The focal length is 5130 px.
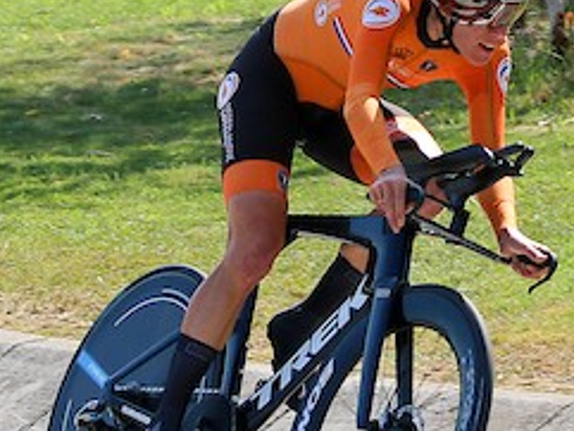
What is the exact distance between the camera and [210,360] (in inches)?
559

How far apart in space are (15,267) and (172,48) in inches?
383

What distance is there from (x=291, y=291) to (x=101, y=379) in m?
3.72

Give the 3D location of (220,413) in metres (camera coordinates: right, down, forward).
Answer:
(-0.18, 0.55, 14.21)

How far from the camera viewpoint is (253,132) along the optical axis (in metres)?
14.0

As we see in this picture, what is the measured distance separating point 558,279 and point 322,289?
4.44m

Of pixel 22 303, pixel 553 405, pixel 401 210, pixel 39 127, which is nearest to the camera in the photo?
pixel 401 210

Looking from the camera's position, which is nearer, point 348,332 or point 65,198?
point 348,332

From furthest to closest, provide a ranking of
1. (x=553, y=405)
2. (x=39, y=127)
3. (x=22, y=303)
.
(x=39, y=127) → (x=22, y=303) → (x=553, y=405)

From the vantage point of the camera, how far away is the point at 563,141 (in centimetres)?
2355

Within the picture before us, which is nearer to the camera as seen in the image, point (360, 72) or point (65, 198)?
point (360, 72)

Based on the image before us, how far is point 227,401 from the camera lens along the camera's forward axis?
46.7 ft

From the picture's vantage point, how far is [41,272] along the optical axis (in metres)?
19.9

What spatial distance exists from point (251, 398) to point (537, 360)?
269 centimetres

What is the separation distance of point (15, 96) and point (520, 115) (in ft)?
12.2

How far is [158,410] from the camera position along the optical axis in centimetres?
1434

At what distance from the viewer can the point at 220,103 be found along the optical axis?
1432 centimetres

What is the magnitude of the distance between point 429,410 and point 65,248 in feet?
23.9

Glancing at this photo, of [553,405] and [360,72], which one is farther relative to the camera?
[553,405]

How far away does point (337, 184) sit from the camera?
2234 centimetres

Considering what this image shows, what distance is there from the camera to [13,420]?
54.9 feet

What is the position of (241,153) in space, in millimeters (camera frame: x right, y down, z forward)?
(-124, -169, 14026)

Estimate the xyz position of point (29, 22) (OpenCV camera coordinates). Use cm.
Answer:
(-161, -121, 3212)
